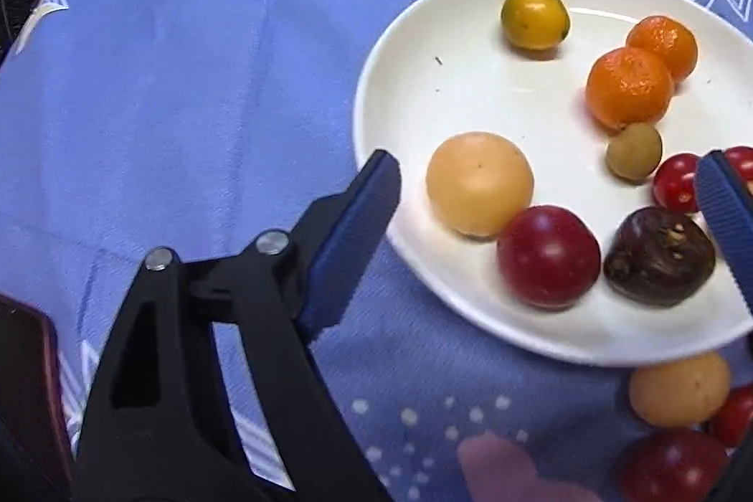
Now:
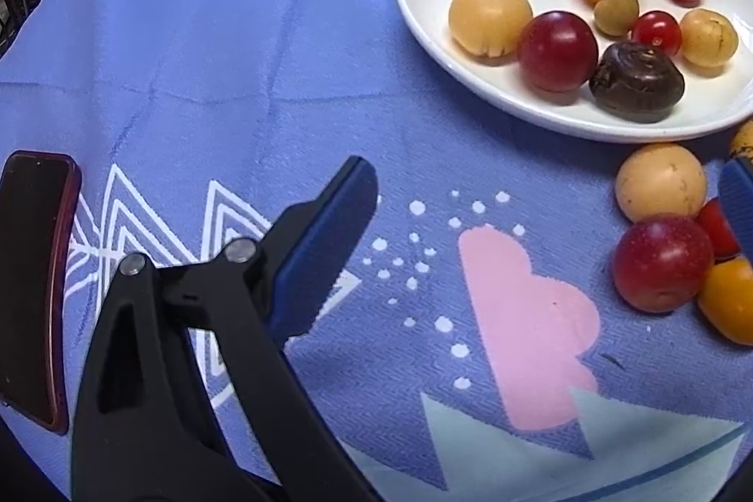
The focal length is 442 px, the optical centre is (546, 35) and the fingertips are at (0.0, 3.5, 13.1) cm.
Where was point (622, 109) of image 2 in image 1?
[640, 298]
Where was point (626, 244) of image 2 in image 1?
[642, 463]
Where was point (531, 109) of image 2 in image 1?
[526, 339]
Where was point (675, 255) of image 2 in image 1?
[696, 477]
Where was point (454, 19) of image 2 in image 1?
[433, 187]
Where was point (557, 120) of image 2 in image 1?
[557, 351]
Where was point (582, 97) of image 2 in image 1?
[593, 294]
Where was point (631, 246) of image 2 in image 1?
[647, 467]
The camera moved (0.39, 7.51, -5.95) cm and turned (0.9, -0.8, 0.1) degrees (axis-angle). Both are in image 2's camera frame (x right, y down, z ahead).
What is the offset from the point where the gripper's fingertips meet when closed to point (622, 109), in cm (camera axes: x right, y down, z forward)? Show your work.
Match in image 1: (640, 298)
Lens distortion: too large to triangulate
Depth: about 21.5 cm
Right of the camera = (x - centre x) * depth / focal length = (622 - 546) * 21.5 / 442 = 3.7 cm
Down from the camera = (y - centre y) * depth / focal length = (109 - 35) * 21.5 / 442 = 3.6 cm
Offset = (right, down, depth) - fingertips = (3.7, 3.6, 21.5) - (0.0, 3.5, 13.1) = (3.7, 0.1, 8.4) cm
If I closed now, would that point be between the fingertips? no
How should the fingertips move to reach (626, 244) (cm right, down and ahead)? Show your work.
Match in image 1: (642, 463)
Lens distortion: too large to triangulate
Depth: about 14.9 cm
Right of the camera: about 3.0 cm
Down from the camera: about 7.8 cm
Offset = (right, down, depth) - fingertips = (3.0, 7.8, 14.9) - (0.0, 3.5, 13.1) = (3.0, 4.3, 1.8) cm
If I closed now, would that point be between the fingertips? no
